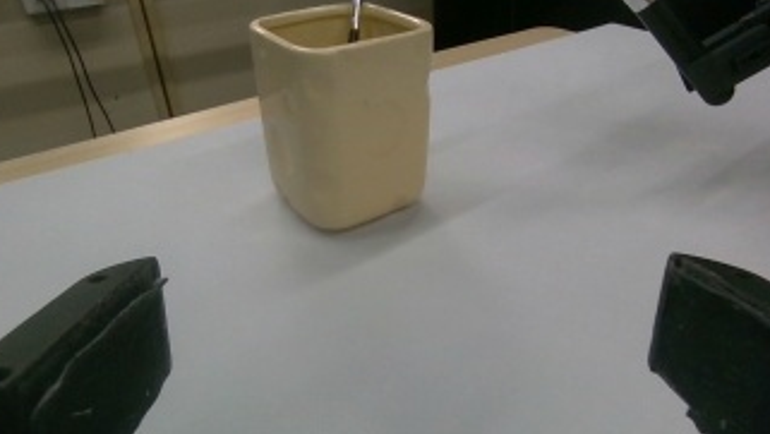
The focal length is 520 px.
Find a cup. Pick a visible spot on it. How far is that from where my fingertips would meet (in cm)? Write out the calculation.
Where the fingertips would meet: at (402, 276), depth ~ 11.4 cm
Cup: at (344, 106), depth ~ 25.9 cm
Forward = object depth - fingertip depth = 25.9 - 11.4 = 14.5 cm
Right of the fingertips ~ -1.7 cm
Down from the fingertips ~ -7.5 cm
Straight-line distance = sqrt(forward**2 + right**2 + down**2) = sqrt(14.5**2 + (-1.7)**2 + (-7.5)**2) = 16.4 cm
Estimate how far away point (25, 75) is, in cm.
123.8
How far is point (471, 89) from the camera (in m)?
0.489
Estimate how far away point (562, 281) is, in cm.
27.0
